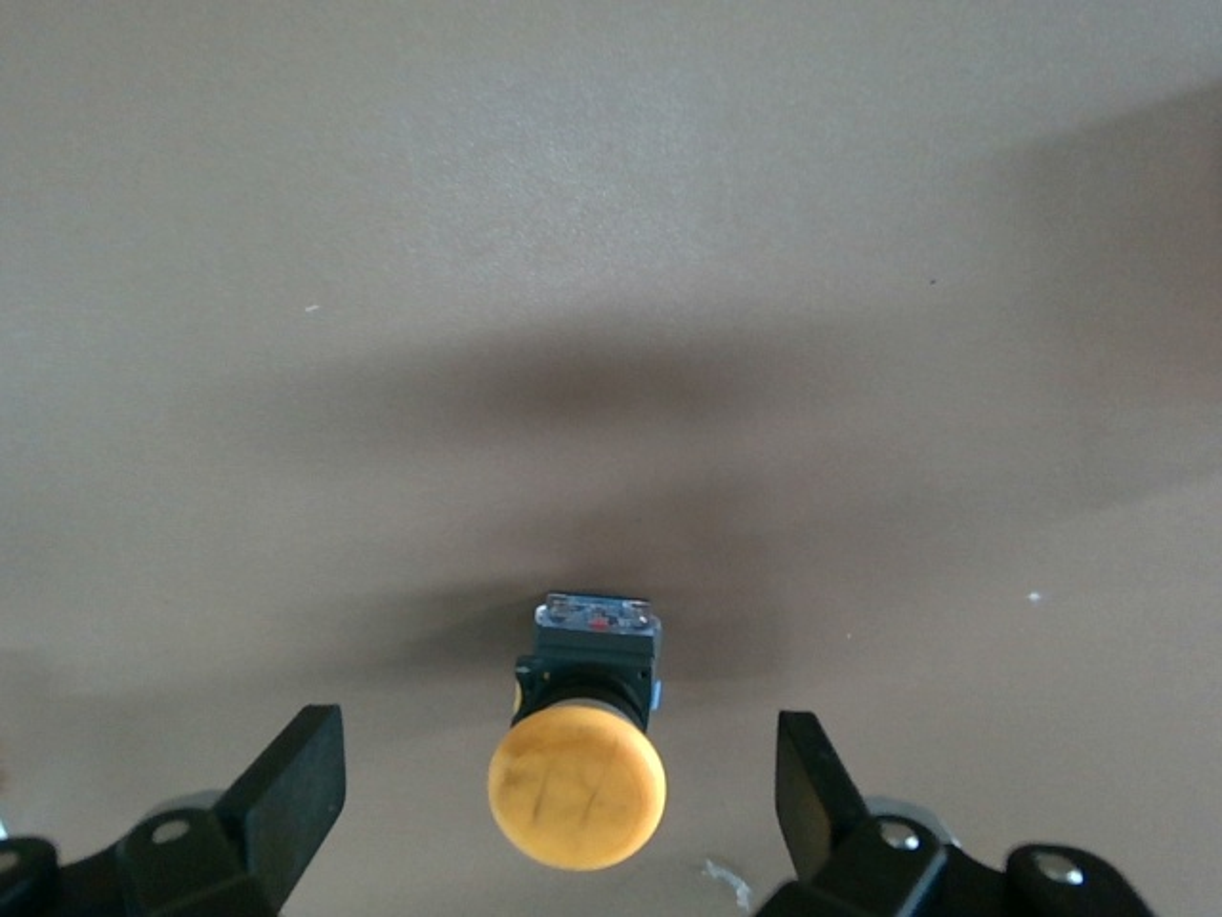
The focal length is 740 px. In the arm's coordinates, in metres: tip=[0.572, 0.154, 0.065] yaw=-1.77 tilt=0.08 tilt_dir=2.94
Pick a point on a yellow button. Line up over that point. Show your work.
Yellow button: at (577, 788)
Going straight down, the gripper lands at: (567, 730)
Error right in the picture ≈ 0.002 m
Error up in the picture ≈ -0.009 m
Picture right, in the arm's axes = (cos(yaw), sin(yaw)) = (cos(-1.77), sin(-1.77)) = (-0.198, -0.980)
Picture up, in the arm's axes = (-sin(yaw), cos(yaw)) = (0.980, -0.198)
Move = error right × picture right + error up × picture up = 0.002 × (-0.198, -0.980) + (-0.009) × (0.980, -0.198) = (-0.009, 0.000) m
Goal = tip + move = (0.572, 0.154) + (-0.009, 0.000) = (0.563, 0.154) m
Length of the move = √((-0.009)² + 0.000²) = 0.009 m
Already lined up (within 0.02 m)? 0.009 < 0.02, so yes
